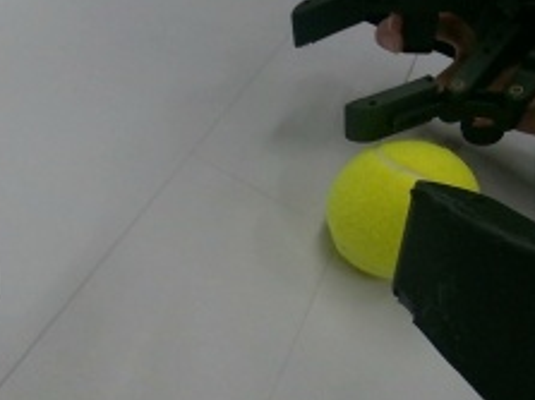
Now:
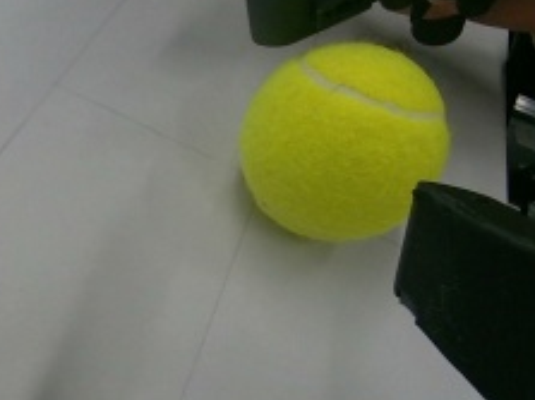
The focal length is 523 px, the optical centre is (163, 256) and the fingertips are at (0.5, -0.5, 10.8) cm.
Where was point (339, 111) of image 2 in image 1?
[402, 184]
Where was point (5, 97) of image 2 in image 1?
[152, 164]
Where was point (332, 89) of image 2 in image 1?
[398, 170]
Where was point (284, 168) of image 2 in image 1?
[361, 221]
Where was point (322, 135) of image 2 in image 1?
[390, 199]
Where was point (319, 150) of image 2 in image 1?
[388, 209]
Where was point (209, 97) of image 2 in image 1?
[302, 171]
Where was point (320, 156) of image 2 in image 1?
[388, 214]
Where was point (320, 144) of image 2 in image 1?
[388, 206]
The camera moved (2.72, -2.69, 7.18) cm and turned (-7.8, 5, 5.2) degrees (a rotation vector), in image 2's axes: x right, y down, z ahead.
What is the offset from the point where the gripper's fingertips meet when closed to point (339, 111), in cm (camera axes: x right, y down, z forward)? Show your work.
Match in image 1: (402, 184)
Lens distortion: small
Corrected for the turn = (402, 184) rotated by (7.8, -5, -5.2) degrees = (345, 94)
Parallax in y = 94 - 111 = -17 px
Pixels from centre = 94 - 256 = -162 px
Depth = (focal length * move down - pixels from centre * move ahead) / parallax = (523 * (-2.69) - (-162) * 7.18) / (-17) = (-1406.87 - (-1163.16)) / (-17) = -243.71 / (-17) = 14.3 cm
Right of the camera = (x - centre x) * depth / focal length = (339 - 163) * 14.3 / 523 = 4.8 cm
Down from the camera = (y - centre y) * depth / focal length = (111 - 256) * 14.3 / 523 = -4.0 cm
Offset = (right, down, depth) - fingertips = (4.8, -4.0, 14.3) - (0.5, -0.5, 10.8) = (4.3, -3.5, 3.5) cm
Between the fingers? no
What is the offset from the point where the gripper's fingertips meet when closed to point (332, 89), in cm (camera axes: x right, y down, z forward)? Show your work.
Match in image 1: (398, 170)
Lens distortion: small
Corrected for the turn = (398, 170) rotated by (7.8, -5, -5.2) degrees = (340, 80)
Parallax in y = 80 - 89 = -9 px, too small to triangulate
Estimated depth ~ 15.3 cm
Right of the camera = (x - centre x) * depth / focal length = (332 - 163) * 15.3 / 523 = 4.9 cm
Down from the camera = (y - centre y) * depth / focal length = (89 - 256) * 15.3 / 523 = -4.9 cm
Offset = (right, down, depth) - fingertips = (4.9, -4.9, 15.3) - (0.5, -0.5, 10.8) = (4.4, -4.4, 4.5) cm
Between the fingers? no
